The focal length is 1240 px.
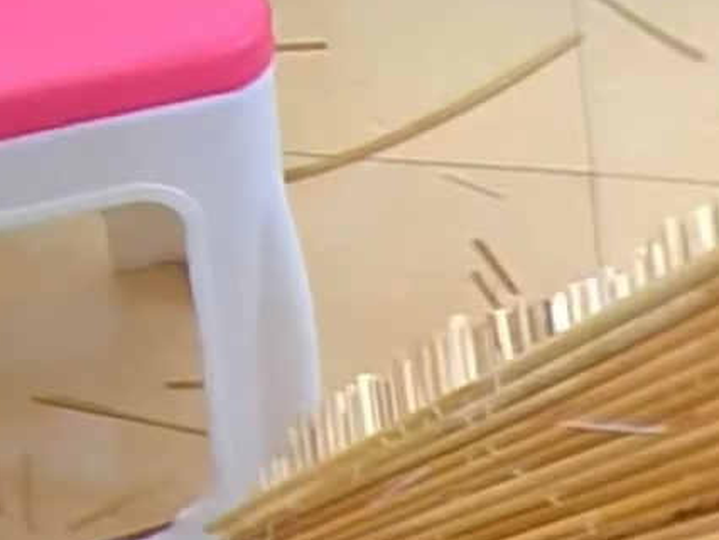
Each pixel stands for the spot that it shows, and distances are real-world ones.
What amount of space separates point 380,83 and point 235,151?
2.166ft

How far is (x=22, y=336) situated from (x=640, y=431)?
0.71 m

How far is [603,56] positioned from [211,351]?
724 millimetres

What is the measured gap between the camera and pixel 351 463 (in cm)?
46.4

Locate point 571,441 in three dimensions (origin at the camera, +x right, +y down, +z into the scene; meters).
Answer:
(0.058, 0.048, 0.355)

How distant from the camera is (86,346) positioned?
0.98 metres

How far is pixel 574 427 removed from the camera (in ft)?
1.16

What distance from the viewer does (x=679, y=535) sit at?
1.037ft

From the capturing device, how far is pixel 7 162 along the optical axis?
512 millimetres

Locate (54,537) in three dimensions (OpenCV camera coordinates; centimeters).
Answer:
(-20.9, 18.5, 83.1)

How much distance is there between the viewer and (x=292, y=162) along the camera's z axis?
109.8 centimetres

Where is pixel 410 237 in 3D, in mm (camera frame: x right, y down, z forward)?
(40, -26, 1045)

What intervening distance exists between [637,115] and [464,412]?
2.691 feet

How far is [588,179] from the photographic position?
1114 millimetres

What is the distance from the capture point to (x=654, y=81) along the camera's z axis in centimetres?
121.0

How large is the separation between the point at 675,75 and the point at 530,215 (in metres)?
0.24

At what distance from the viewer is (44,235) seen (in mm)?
974
